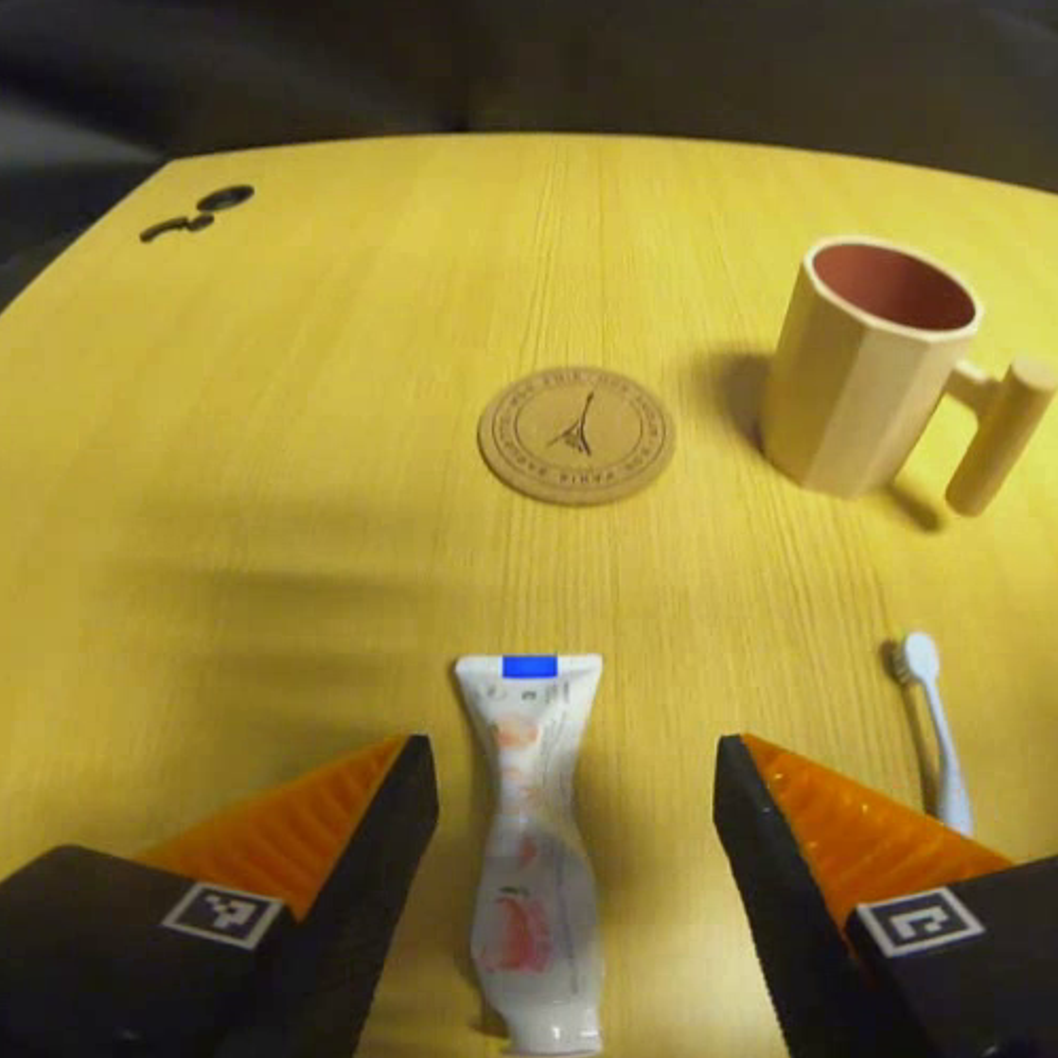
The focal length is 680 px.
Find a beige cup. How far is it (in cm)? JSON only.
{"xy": [866, 365], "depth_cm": 23.5}
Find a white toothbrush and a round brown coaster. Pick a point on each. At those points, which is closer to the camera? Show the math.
White toothbrush: at (929, 709), depth ≈ 21.2 cm
Round brown coaster: at (573, 435), depth ≈ 30.9 cm
Compare the depths: 21.2 < 30.9
Closer to the camera: white toothbrush
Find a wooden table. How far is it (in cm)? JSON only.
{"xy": [249, 478], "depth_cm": 28.5}
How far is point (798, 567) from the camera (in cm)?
26.4
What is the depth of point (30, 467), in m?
0.279
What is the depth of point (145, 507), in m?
0.268
